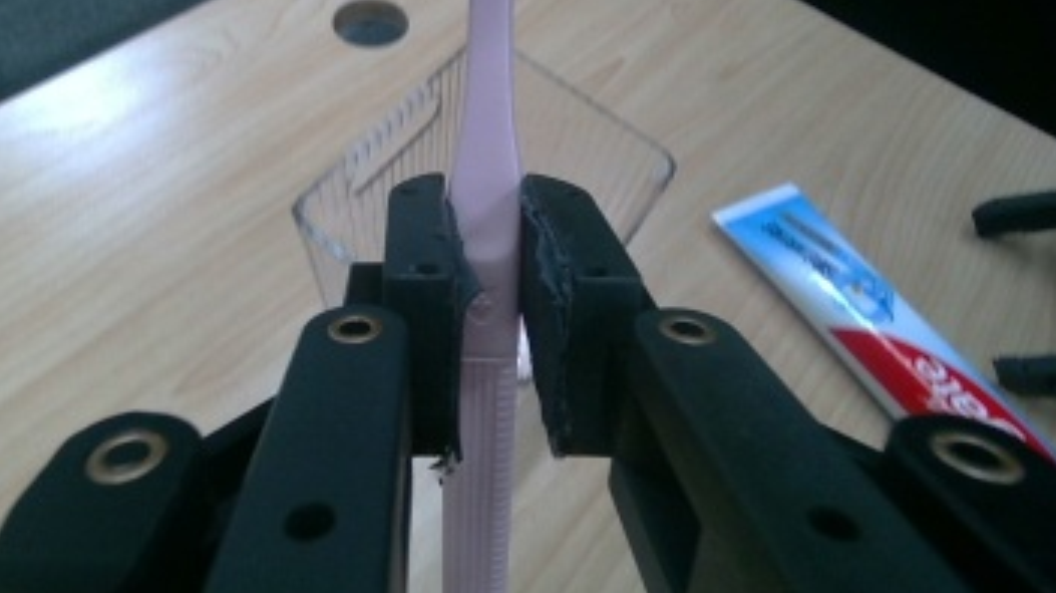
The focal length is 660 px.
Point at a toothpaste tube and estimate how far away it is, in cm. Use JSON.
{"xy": [910, 368], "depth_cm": 28.6}
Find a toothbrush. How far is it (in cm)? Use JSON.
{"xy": [482, 173], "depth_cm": 9.7}
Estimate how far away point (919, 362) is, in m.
0.29
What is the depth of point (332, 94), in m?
0.39
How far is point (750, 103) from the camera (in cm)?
40.6
